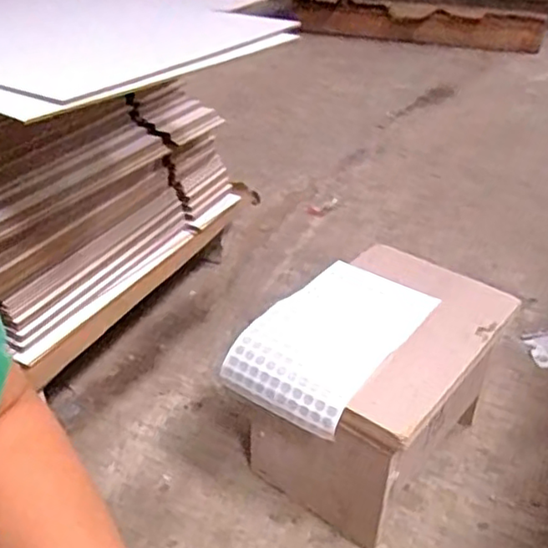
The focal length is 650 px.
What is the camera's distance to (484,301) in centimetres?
67.1

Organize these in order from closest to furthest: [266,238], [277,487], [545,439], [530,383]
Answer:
[277,487] < [545,439] < [530,383] < [266,238]

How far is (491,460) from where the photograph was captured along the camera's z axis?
73.8cm

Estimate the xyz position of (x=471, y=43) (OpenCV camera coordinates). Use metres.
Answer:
(0.781, -0.910, 2.551)

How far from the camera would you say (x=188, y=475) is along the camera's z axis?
71.3 centimetres

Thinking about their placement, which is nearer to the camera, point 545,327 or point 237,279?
point 545,327

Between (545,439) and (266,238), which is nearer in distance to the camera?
(545,439)

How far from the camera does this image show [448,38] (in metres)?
2.559

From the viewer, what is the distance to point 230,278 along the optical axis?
106.7 cm

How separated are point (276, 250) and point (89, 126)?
1.420 feet

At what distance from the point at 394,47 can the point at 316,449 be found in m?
2.268

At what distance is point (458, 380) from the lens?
583 mm

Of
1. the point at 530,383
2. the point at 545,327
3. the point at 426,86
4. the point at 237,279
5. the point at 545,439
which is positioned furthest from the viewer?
the point at 426,86

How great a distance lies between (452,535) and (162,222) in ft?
1.803

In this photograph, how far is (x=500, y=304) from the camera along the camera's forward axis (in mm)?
663

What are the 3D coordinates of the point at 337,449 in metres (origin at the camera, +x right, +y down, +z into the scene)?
(0.058, 0.161, 0.587)

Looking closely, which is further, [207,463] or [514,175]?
[514,175]

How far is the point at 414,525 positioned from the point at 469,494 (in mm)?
79

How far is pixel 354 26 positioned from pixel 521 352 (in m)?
2.220

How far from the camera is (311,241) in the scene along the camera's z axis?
1.175 m

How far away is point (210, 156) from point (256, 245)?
219 millimetres

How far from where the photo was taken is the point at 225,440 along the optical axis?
74.8 centimetres

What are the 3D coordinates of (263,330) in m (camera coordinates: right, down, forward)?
(-0.010, 0.054, 0.617)
